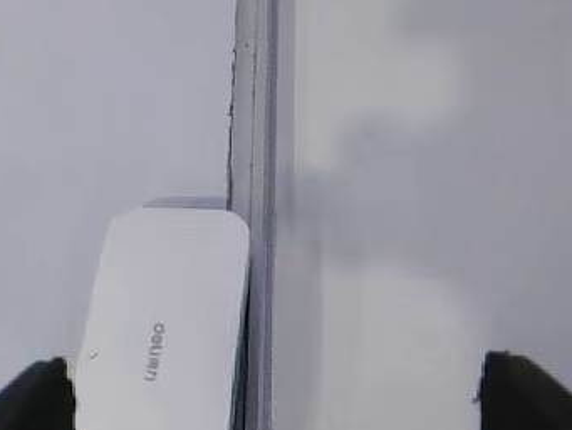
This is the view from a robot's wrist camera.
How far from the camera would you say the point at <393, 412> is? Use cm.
Its depth is about 34.2 centimetres.
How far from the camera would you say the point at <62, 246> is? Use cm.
Its depth is about 37.8 centimetres.
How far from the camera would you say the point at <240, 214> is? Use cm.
Its depth is about 37.7 centimetres.
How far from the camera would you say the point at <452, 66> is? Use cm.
Its depth is about 41.8 centimetres.
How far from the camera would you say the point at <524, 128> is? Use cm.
Its depth is about 40.0 centimetres.
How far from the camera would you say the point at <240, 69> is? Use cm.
Its depth is about 41.2 centimetres.
